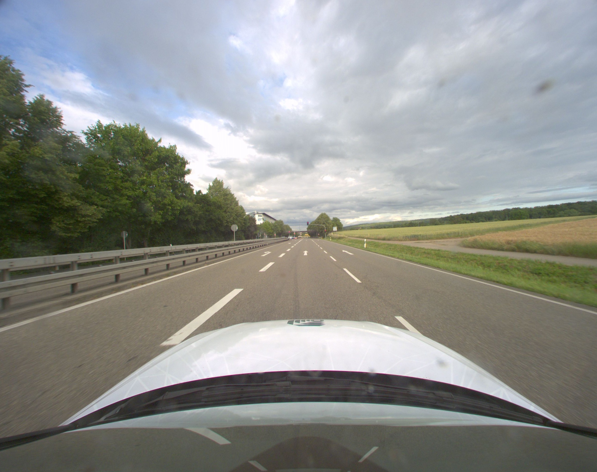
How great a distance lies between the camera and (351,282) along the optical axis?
276 inches

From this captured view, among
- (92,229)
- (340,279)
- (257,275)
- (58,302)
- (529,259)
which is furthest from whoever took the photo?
(92,229)

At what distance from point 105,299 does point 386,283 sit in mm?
7566

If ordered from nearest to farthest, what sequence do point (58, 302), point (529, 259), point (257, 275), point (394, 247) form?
1. point (58, 302)
2. point (257, 275)
3. point (529, 259)
4. point (394, 247)

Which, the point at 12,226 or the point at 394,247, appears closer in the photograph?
the point at 12,226

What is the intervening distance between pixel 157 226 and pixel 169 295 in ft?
77.3

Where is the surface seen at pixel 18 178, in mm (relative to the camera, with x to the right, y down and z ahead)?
(-16524, -3208, 12999)

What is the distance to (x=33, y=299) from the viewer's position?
575cm

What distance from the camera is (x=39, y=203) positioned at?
1483 centimetres

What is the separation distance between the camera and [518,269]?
34.0ft

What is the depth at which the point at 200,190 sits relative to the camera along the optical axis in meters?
41.0

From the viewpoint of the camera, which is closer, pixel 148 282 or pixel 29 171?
pixel 148 282

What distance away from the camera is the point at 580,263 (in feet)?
29.8

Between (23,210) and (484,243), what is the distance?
3184 cm

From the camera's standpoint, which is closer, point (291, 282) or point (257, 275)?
point (291, 282)

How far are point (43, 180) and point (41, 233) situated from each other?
4290 mm

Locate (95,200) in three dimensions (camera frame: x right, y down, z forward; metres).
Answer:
(-16.21, -2.61, 17.49)

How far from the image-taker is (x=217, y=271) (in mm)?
9670

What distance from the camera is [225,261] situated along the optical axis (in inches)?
540

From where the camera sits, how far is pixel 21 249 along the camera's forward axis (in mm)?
14135

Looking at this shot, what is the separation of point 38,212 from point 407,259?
75.5 feet

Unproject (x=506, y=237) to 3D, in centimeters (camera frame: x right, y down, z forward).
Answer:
(1584, 26, 1740)

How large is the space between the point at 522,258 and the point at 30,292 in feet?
59.8
